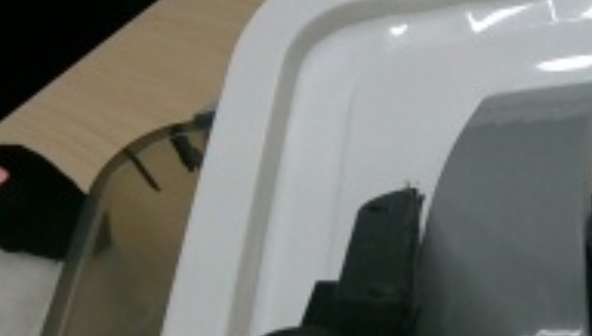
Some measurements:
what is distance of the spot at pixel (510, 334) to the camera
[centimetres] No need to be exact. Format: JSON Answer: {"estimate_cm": 8}
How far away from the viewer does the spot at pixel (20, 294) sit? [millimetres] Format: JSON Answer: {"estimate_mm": 345}
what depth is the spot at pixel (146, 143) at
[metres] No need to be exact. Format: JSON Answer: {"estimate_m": 0.33}
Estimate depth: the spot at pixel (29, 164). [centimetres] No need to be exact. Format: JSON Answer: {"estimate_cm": 35}
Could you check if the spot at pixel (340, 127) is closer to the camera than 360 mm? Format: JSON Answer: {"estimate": true}
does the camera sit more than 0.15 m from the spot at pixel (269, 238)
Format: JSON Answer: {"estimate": true}
